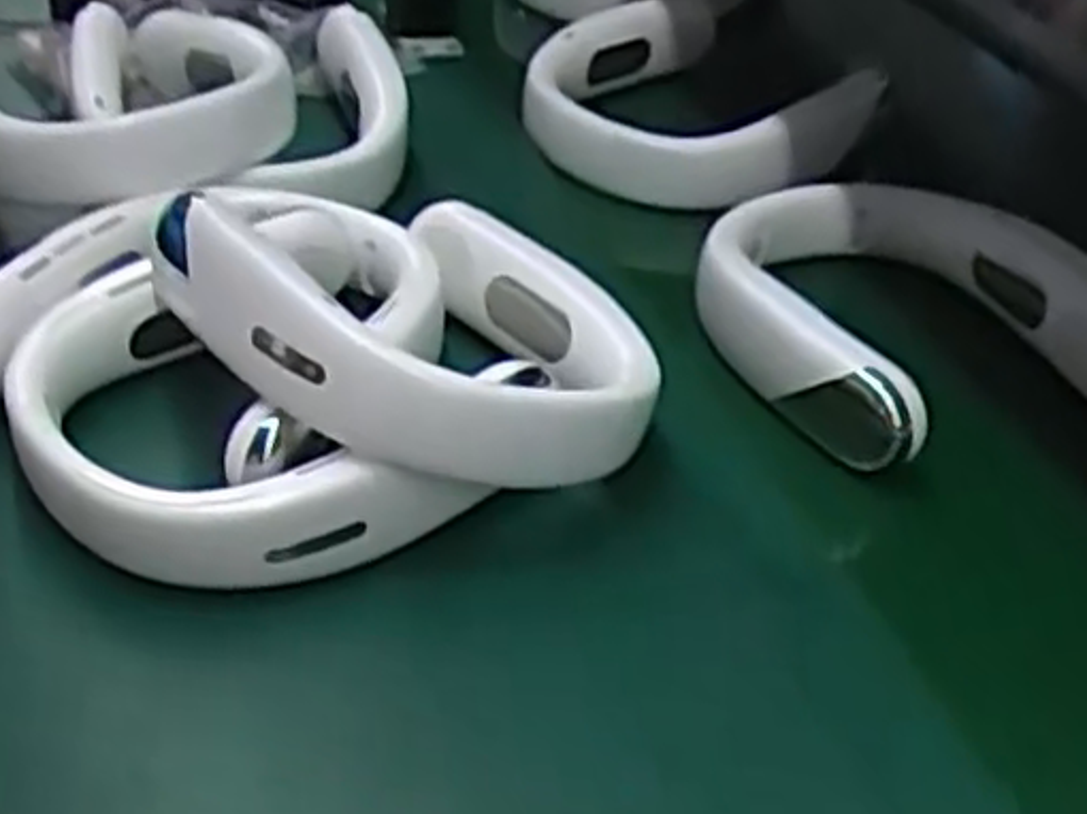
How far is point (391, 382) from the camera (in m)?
0.578
